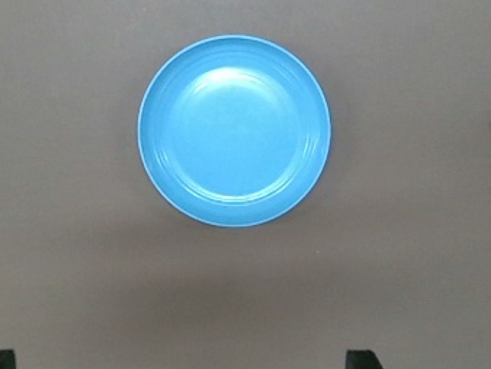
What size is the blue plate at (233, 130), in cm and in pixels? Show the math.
Real size ≈ 19.7 cm
Edges: (138, 131), (330, 131)
Apparent size = 330 - 138 = 192 px
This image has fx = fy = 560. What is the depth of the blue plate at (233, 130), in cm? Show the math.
Distance = focal length · real size / apparent size = 560 · 19.7 / 192 = 57.5 cm
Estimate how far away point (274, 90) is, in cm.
58.5
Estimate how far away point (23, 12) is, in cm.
58.7
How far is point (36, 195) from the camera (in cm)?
61.0
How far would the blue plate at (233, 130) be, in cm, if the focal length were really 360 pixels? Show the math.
Distance = focal length · real size / apparent size = 360 · 19.7 / 192 = 36.9 cm
